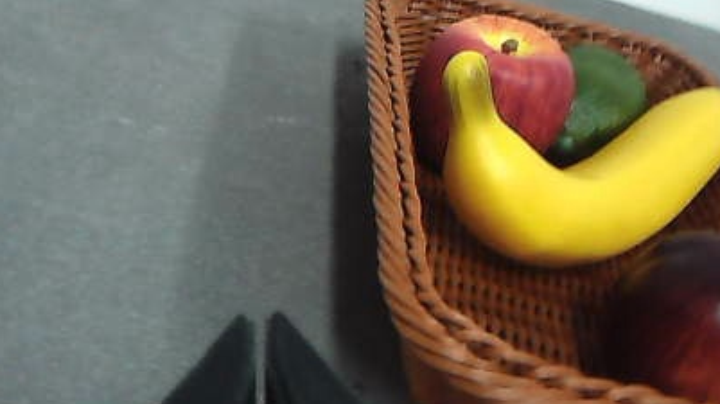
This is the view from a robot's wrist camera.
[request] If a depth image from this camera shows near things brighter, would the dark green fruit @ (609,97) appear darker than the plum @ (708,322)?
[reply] Yes
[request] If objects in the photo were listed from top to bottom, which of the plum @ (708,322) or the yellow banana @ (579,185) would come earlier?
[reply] The yellow banana
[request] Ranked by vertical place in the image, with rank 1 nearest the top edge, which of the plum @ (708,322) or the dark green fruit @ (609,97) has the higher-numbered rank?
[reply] The plum
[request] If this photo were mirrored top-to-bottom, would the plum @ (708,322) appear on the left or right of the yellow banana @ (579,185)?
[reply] Right
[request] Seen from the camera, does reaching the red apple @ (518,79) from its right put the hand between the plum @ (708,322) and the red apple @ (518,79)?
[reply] Yes
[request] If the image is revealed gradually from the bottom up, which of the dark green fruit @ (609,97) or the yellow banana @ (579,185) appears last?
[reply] The dark green fruit
